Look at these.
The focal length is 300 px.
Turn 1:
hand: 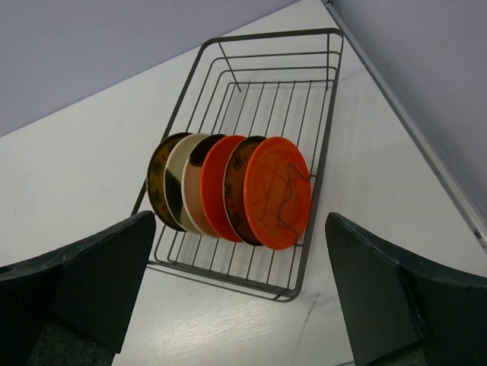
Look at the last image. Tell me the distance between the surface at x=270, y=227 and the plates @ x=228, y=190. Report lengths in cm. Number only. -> 7.2
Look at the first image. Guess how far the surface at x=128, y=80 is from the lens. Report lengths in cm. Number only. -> 74.3
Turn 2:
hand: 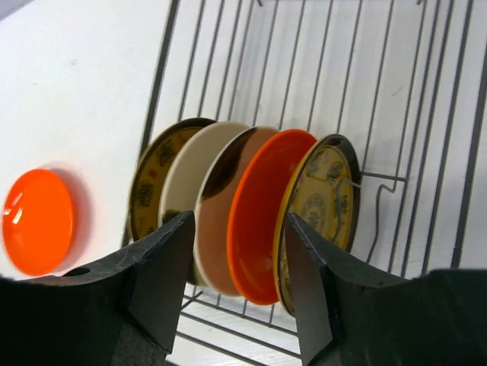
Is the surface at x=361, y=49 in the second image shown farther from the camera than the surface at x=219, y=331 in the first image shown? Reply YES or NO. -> NO
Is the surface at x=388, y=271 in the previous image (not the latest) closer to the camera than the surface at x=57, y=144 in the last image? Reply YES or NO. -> YES
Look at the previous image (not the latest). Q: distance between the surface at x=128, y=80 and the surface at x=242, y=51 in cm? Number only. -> 30.0
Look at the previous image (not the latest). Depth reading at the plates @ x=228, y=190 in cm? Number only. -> 35.8
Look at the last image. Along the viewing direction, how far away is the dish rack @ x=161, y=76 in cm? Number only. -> 39.5
